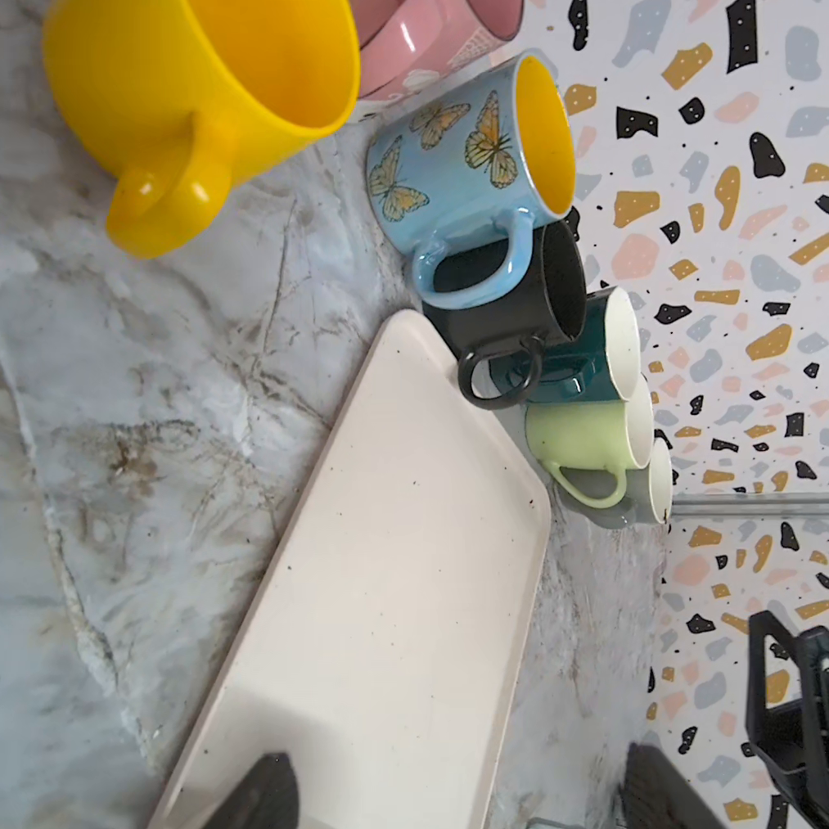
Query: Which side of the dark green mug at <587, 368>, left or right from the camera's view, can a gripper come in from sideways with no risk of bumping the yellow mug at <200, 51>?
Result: right
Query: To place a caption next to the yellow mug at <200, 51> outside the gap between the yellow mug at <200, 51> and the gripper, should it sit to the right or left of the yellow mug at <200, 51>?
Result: left
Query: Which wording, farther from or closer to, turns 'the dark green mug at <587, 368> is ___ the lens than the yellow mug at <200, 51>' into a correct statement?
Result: farther from
